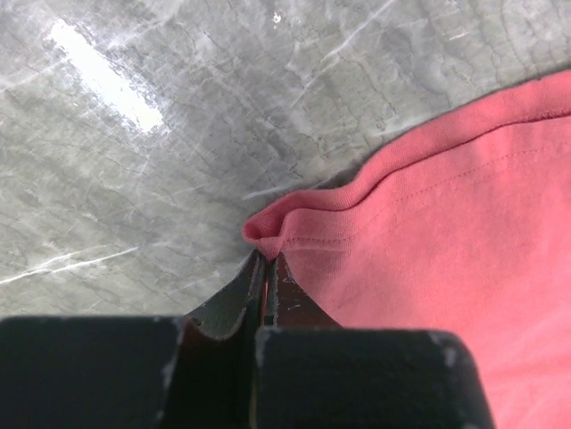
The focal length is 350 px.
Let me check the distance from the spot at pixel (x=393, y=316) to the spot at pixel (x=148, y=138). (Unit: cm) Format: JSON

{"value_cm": 14.2}

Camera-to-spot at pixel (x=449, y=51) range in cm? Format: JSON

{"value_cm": 12.3}

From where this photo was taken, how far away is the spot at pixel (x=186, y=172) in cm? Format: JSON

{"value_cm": 13.0}

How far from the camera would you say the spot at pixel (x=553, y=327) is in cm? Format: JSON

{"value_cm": 20.2}

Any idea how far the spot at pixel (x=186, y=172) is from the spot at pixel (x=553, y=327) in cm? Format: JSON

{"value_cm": 22.2}

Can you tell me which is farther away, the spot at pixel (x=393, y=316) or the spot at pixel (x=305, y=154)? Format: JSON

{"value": "spot at pixel (x=393, y=316)"}

